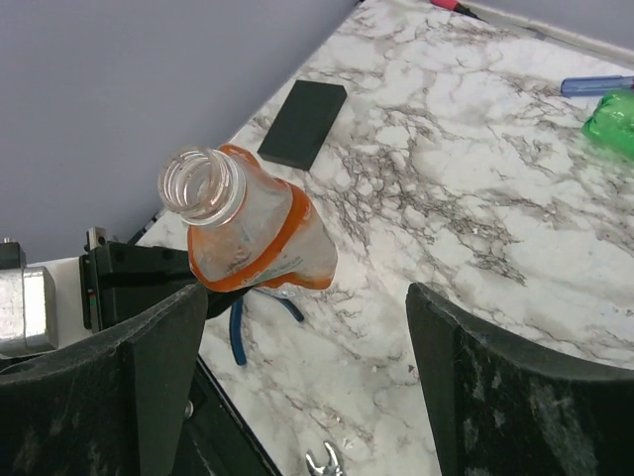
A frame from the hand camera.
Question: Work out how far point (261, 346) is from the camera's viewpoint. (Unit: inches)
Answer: 22.1 inches.

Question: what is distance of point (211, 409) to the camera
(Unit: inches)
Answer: 21.7 inches.

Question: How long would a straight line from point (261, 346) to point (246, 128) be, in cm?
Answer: 41.2 centimetres.

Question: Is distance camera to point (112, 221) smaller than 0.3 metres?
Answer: No.

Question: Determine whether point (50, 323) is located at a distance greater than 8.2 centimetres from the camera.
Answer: Yes.

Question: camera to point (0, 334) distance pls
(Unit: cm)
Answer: 18.4 centimetres.

